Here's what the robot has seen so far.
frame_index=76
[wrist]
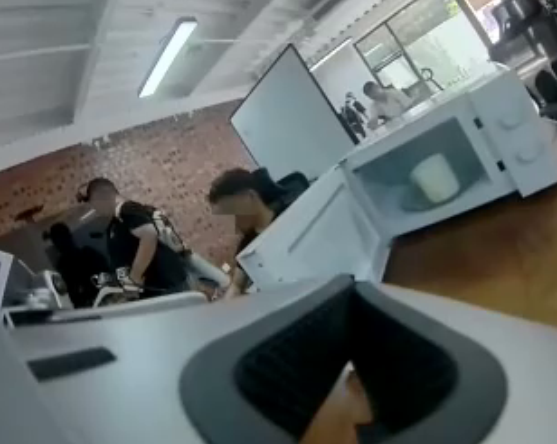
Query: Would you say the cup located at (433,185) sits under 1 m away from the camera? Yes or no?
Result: Yes
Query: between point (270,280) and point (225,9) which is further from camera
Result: point (225,9)
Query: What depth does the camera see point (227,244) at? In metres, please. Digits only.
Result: 3.82
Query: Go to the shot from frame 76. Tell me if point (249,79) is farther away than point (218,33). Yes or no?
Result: Yes
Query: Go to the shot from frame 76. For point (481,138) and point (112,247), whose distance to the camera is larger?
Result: point (112,247)
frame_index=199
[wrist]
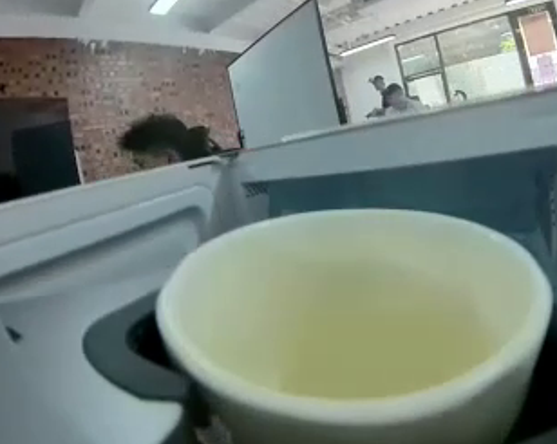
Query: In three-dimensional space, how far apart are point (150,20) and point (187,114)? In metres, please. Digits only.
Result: 1.28
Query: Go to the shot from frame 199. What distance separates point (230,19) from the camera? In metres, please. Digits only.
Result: 3.00
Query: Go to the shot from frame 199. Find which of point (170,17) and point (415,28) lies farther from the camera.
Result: point (415,28)
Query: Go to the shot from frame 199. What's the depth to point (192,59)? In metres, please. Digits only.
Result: 3.27
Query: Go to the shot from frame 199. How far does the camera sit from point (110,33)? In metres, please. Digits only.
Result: 2.53
